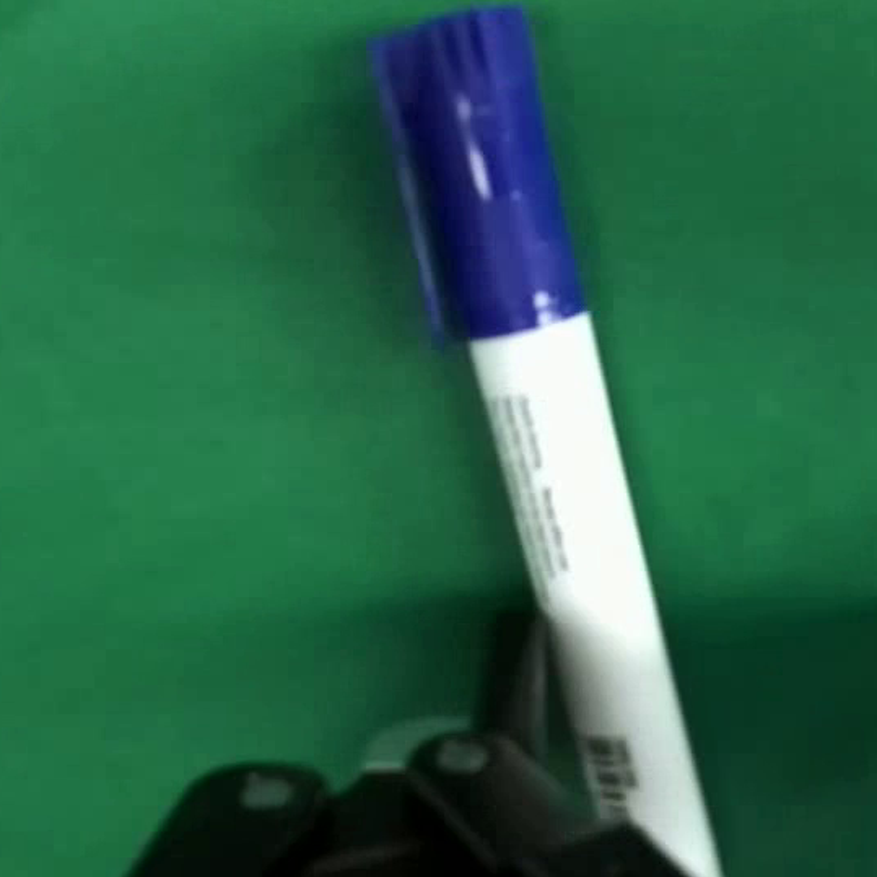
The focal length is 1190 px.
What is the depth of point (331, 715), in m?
0.173
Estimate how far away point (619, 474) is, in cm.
15.6
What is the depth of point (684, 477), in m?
0.166
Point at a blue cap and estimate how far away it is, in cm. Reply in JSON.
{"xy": [454, 65], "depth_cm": 13.7}
